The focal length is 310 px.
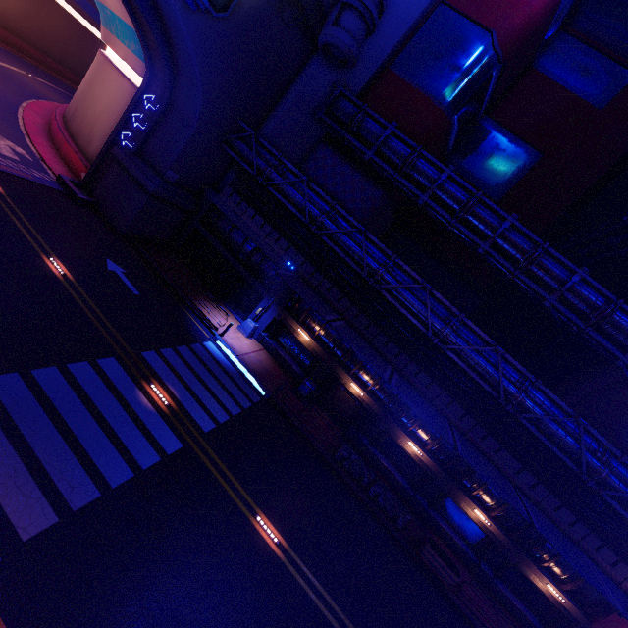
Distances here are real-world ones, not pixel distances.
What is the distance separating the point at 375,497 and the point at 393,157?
2161 centimetres

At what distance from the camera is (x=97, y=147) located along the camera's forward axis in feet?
74.6

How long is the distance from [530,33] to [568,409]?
83.3 ft

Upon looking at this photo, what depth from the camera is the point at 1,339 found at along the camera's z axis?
9875 millimetres

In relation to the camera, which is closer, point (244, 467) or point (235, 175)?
point (244, 467)

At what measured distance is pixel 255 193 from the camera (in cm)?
2266

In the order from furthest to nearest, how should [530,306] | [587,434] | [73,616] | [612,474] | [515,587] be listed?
1. [530,306]
2. [515,587]
3. [587,434]
4. [612,474]
5. [73,616]

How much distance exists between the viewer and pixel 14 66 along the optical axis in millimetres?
33750

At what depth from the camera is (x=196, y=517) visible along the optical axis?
985cm

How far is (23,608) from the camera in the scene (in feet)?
20.0

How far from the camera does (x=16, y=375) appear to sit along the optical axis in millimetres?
9344

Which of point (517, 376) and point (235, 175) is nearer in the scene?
point (517, 376)

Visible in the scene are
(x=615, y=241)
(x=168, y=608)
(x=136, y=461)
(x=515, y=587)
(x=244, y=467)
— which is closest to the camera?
(x=168, y=608)

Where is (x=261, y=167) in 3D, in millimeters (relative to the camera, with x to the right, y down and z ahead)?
(-3477, -9716, 20797)

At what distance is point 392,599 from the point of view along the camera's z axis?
12.9 meters

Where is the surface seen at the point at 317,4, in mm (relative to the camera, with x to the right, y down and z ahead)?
(207, -18702, 18969)

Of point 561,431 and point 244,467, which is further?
point 561,431

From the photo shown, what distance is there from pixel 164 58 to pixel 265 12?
6.24 m

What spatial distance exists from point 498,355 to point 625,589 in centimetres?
1383

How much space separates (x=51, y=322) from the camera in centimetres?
1169

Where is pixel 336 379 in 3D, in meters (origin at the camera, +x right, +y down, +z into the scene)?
(1.49, 4.42, 21.25)

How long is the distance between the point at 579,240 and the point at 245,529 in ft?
116

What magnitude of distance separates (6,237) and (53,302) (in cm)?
404
